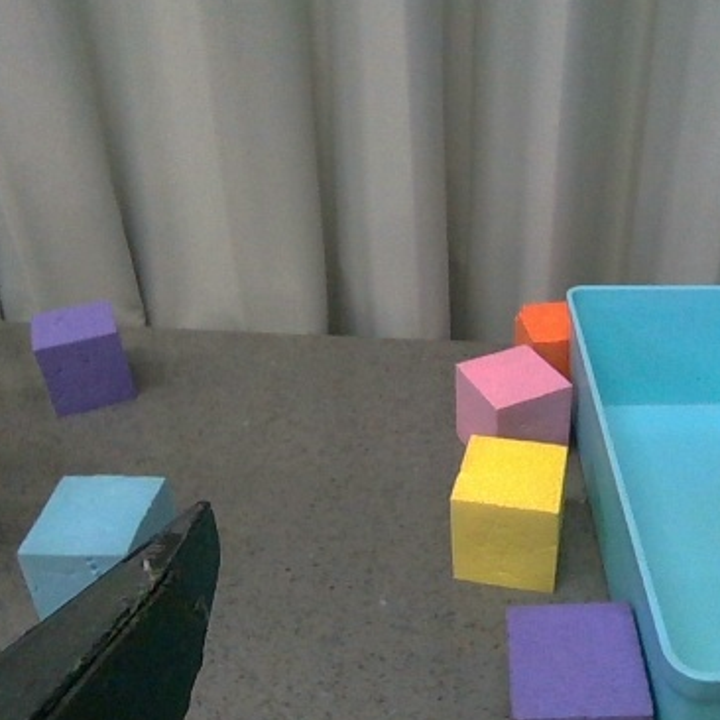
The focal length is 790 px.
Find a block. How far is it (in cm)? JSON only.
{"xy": [583, 713], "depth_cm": 32.1}
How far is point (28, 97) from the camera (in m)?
0.595
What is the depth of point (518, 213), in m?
0.683
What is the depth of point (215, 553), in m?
0.101
